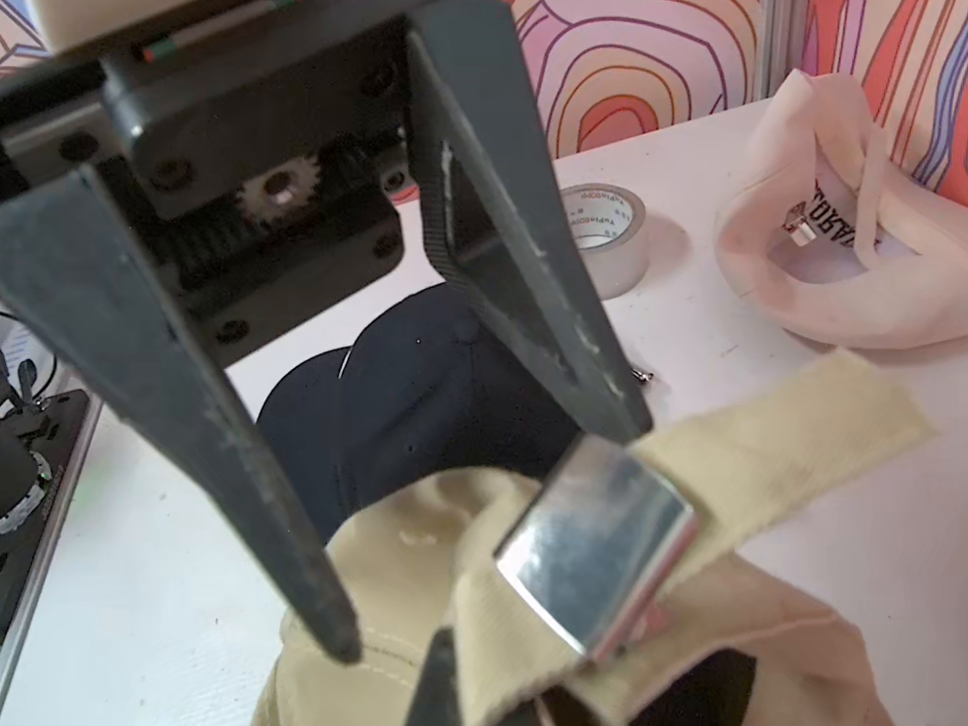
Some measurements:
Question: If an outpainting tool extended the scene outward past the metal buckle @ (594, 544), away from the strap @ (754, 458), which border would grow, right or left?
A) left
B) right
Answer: A

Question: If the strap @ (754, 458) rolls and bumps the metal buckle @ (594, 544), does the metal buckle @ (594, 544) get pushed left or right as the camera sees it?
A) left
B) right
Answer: A

